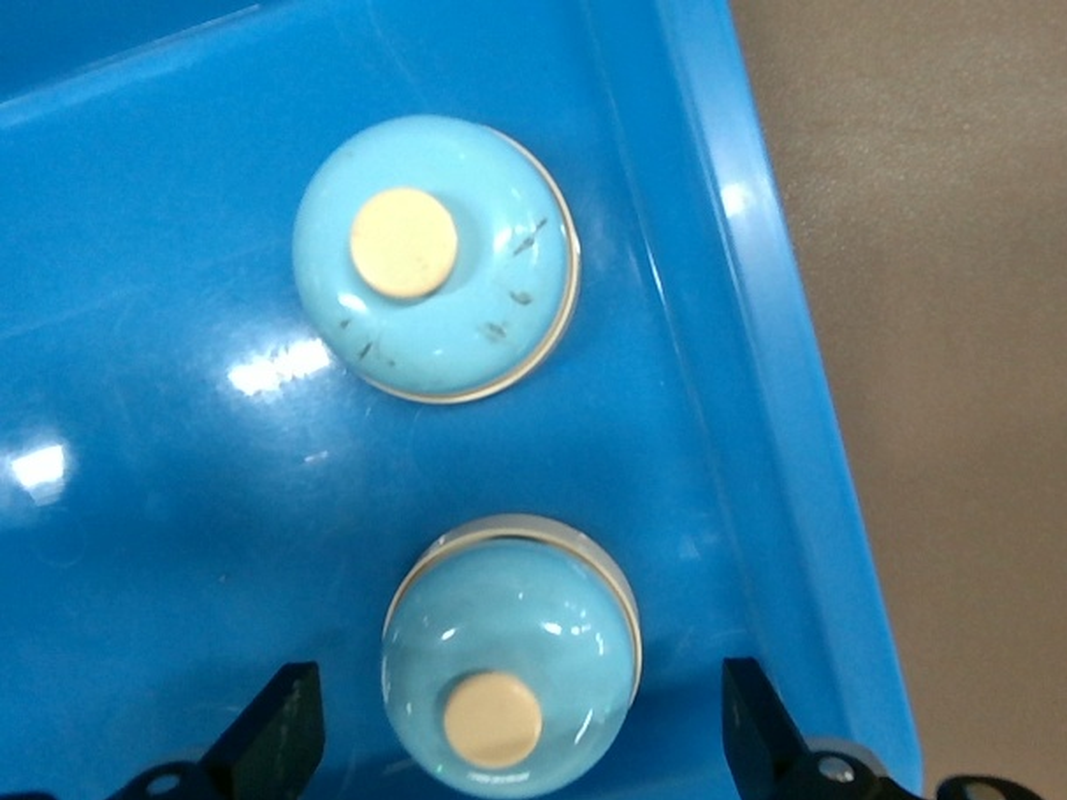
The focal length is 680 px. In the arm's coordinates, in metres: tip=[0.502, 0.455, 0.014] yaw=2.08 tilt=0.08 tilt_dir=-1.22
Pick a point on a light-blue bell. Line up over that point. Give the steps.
Light-blue bell: at (510, 660)
Going straight down, the gripper lands at: (521, 672)
Offset right in the picture ≈ 0.001 m
Offset up in the picture ≈ 0.014 m
Picture right, in the arm's axes = (cos(yaw), sin(yaw)) = (cos(2.08), sin(2.08)) = (-0.487, 0.873)
Picture up, in the arm's axes = (-sin(yaw), cos(yaw)) = (-0.873, -0.487)
Move = offset right × picture right + offset up × picture up = 0.001 × (-0.487, 0.873) + 0.014 × (-0.873, -0.487) = (-0.013, -0.006) m
New position = tip + move = (0.502, 0.455) + (-0.013, -0.006) = (0.489, 0.449) m
Distance to move = √((-0.013)² + (-0.006)²) = 0.014 m
Lined up already (within 0.02 m)? 0.014 < 0.02, so yes
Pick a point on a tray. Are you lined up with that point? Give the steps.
Tray: at (178, 528)
Going straight down, the gripper lands at: (521, 672)
Offset right in the picture ≈ -0.093 m
Offset up in the picture ≈ 0.032 m
Picture right, in the arm's axes = (cos(yaw), sin(yaw)) = (cos(2.08), sin(2.08)) = (-0.487, 0.873)
Picture up, in the arm's axes = (-sin(yaw), cos(yaw)) = (-0.873, -0.487)
Move = offset right × picture right + offset up × picture up = -0.093 × (-0.487, 0.873) + 0.032 × (-0.873, -0.487) = (0.017, -0.097) m
New position = tip + move = (0.502, 0.455) + (0.017, -0.097) = (0.519, 0.358) m
Distance to move = √(0.017² + (-0.097)²) = 0.098 m
Lined up (within 0.02 m)? 0.098 ≥ 0.02, so no
